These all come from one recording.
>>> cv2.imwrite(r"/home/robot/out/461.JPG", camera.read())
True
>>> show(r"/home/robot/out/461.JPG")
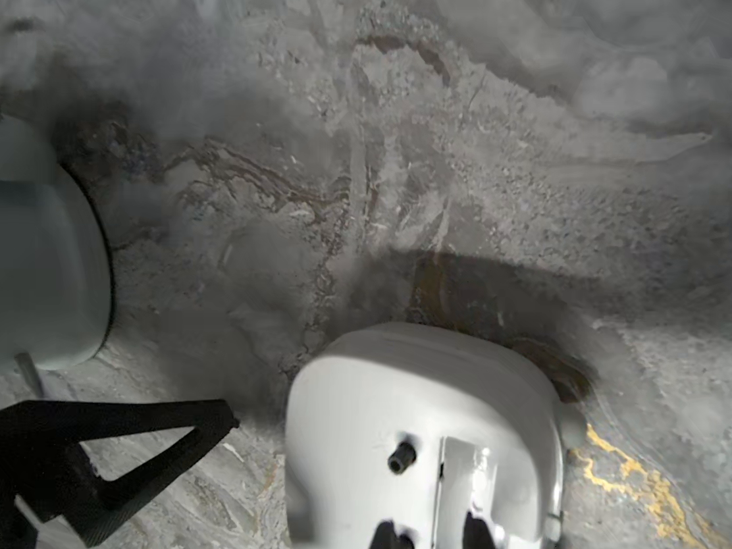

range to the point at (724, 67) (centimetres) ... 10
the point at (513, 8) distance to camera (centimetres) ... 13
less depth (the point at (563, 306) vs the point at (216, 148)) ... point at (563, 306)
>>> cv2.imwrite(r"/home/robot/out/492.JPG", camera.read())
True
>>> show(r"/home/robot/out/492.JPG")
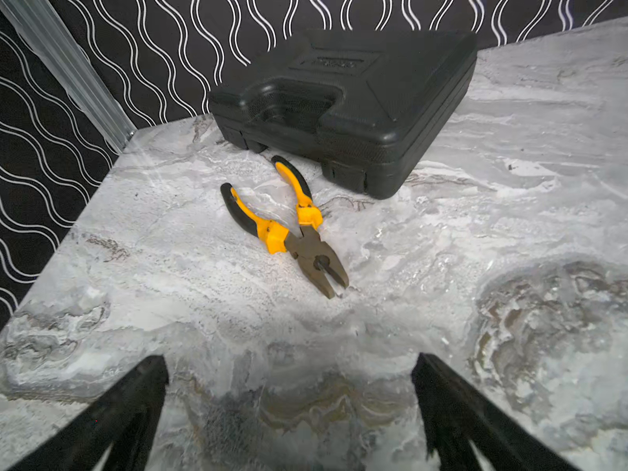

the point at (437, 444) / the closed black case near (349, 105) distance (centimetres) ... 21
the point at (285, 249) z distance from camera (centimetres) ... 21
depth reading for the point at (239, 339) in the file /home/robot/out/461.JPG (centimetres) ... 22
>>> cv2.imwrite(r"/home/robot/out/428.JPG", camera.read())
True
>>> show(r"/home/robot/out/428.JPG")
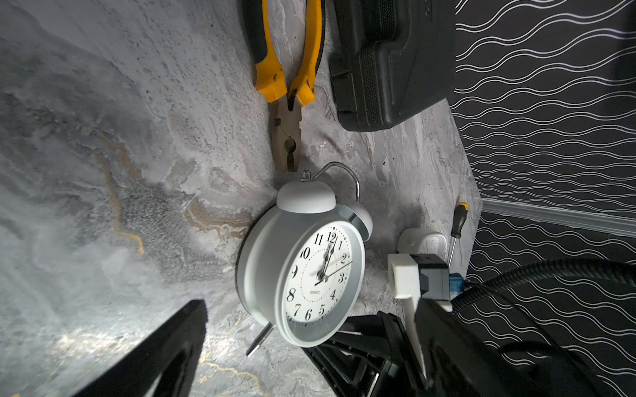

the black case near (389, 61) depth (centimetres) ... 19
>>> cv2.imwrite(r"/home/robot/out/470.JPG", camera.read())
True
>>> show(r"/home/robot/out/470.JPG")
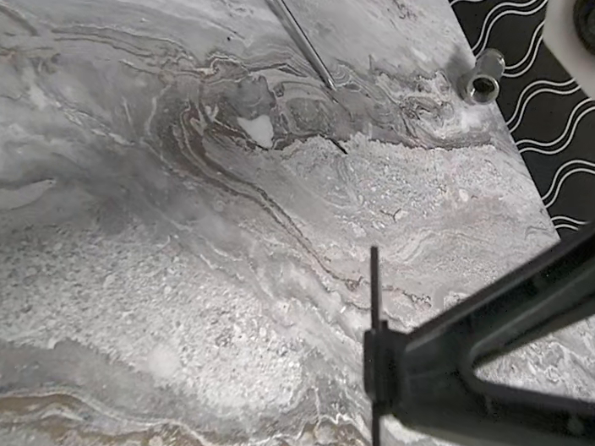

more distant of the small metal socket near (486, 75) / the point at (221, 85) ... small metal socket near (486, 75)
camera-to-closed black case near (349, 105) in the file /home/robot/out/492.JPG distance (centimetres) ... 22
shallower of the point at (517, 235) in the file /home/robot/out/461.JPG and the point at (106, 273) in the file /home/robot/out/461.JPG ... point at (517, 235) in the file /home/robot/out/461.JPG
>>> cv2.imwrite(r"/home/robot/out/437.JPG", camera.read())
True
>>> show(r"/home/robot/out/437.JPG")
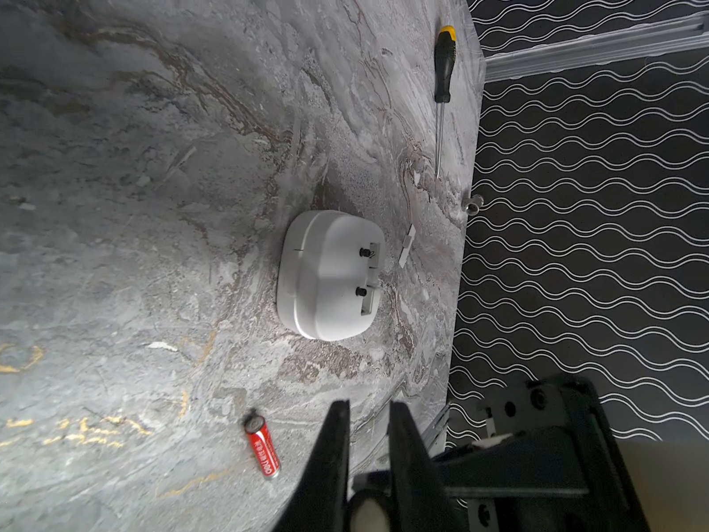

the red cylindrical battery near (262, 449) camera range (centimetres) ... 22
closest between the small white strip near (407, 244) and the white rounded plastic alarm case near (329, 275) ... white rounded plastic alarm case
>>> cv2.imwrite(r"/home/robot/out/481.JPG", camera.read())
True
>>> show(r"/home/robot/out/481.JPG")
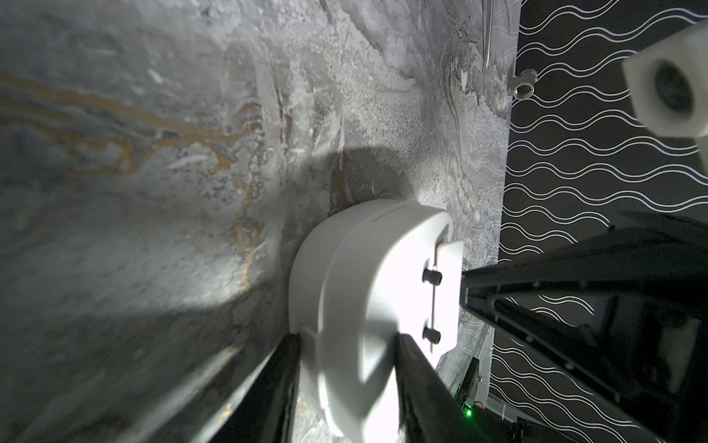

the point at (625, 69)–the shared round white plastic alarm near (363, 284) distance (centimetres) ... 16
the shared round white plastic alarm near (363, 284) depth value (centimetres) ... 8
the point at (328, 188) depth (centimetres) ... 10
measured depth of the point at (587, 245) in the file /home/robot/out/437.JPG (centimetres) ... 56
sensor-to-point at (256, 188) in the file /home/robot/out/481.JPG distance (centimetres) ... 8
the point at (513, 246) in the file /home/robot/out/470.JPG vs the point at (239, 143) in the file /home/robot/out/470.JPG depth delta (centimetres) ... 14
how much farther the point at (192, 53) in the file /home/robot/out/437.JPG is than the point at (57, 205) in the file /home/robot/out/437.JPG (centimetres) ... 3
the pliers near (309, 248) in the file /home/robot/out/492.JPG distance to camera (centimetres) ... 20
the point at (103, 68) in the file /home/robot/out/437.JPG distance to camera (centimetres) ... 13
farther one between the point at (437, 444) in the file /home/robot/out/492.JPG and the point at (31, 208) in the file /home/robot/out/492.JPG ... point at (31, 208) in the file /home/robot/out/492.JPG
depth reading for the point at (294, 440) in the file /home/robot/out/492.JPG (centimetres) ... 15
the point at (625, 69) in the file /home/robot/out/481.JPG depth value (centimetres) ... 12
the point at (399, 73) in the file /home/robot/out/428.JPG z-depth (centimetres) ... 20
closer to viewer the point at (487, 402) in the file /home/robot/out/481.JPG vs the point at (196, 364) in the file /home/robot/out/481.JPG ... point at (196, 364) in the file /home/robot/out/481.JPG
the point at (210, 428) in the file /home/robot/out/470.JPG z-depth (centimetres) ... 23
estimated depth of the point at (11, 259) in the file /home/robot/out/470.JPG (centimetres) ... 21
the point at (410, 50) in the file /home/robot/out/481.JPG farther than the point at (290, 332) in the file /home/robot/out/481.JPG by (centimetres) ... 4
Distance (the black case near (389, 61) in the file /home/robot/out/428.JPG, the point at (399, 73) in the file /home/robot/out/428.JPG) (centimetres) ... 2
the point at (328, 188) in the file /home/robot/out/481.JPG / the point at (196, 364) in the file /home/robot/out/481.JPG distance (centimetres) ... 7
